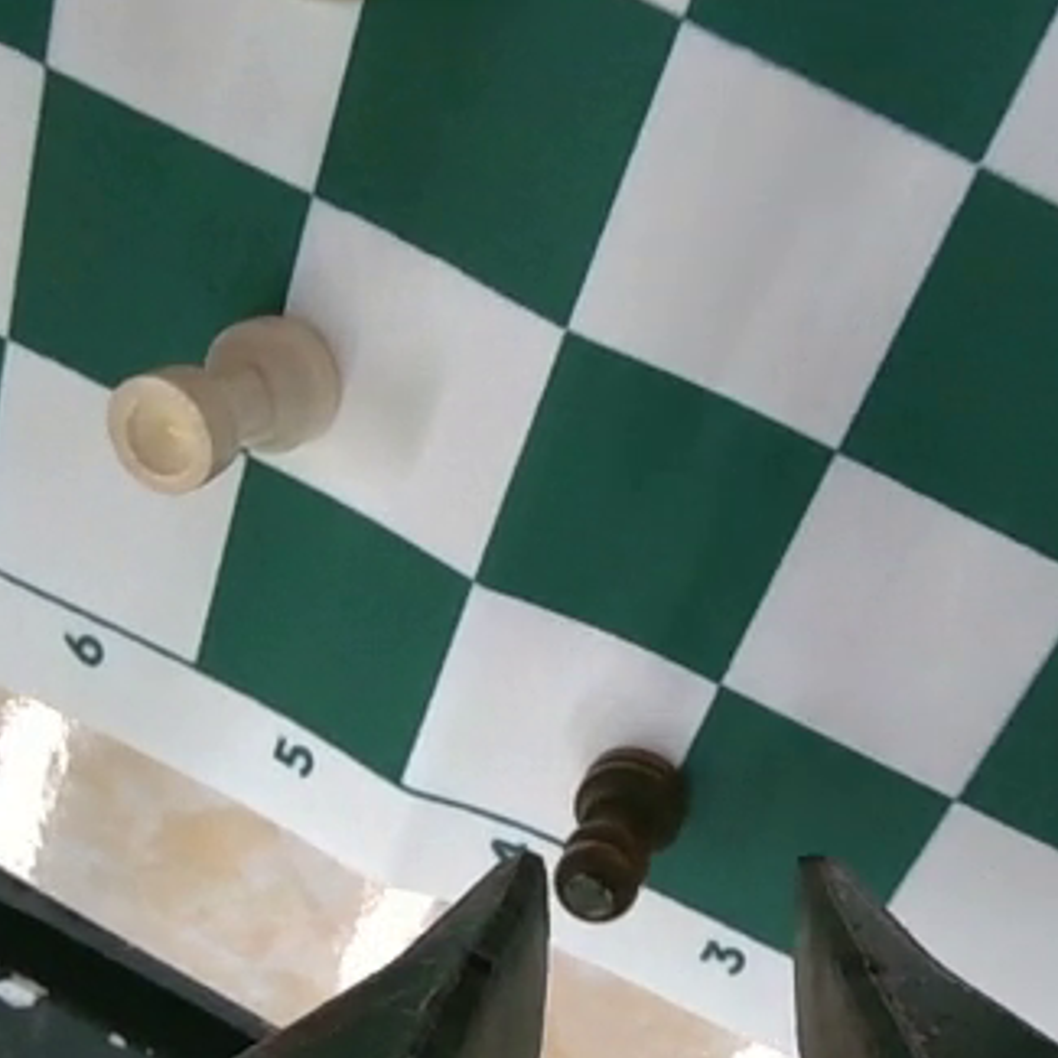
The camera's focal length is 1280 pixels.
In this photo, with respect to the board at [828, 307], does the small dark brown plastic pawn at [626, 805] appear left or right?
left
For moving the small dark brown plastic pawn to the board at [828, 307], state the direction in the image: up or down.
up
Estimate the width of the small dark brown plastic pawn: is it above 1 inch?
no
